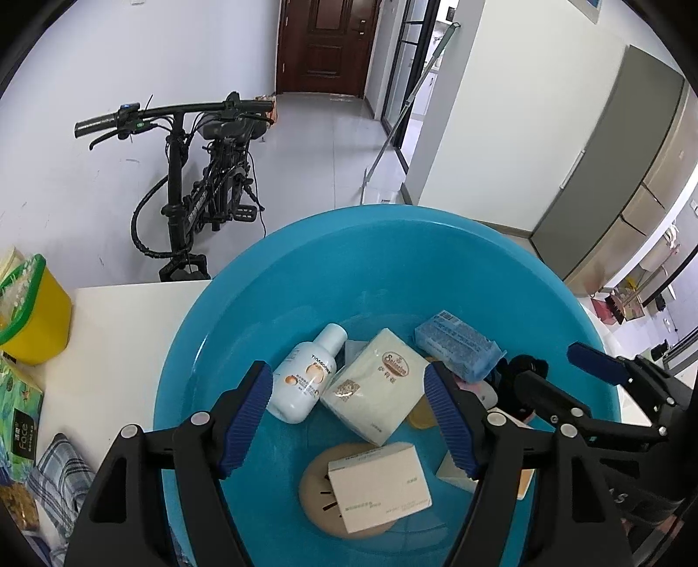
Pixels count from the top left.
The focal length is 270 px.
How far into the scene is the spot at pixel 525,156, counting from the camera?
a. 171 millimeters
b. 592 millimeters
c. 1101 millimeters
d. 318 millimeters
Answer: c. 1101 millimeters
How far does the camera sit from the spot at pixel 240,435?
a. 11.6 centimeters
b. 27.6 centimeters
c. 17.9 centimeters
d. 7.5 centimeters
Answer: d. 7.5 centimeters
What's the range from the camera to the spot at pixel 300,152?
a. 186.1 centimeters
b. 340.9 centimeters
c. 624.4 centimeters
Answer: a. 186.1 centimeters
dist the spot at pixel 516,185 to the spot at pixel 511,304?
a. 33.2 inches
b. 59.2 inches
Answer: b. 59.2 inches
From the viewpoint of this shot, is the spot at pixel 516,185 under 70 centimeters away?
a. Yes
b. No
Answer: b. No
